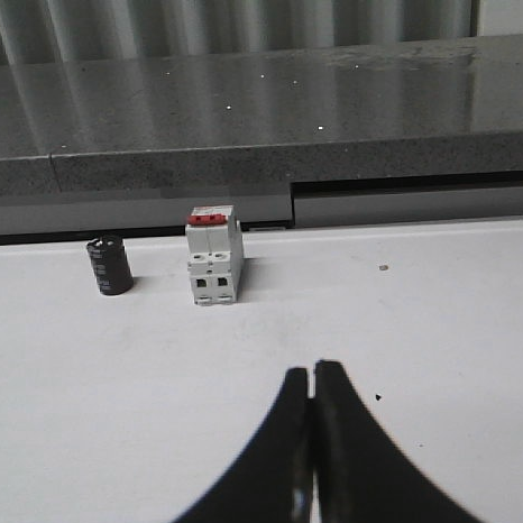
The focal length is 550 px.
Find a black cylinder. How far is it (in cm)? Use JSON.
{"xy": [107, 255], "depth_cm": 47.4}
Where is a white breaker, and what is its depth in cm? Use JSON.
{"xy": [214, 236], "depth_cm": 45.7}
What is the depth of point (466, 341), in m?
0.406
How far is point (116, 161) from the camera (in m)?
0.541
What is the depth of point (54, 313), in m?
0.474
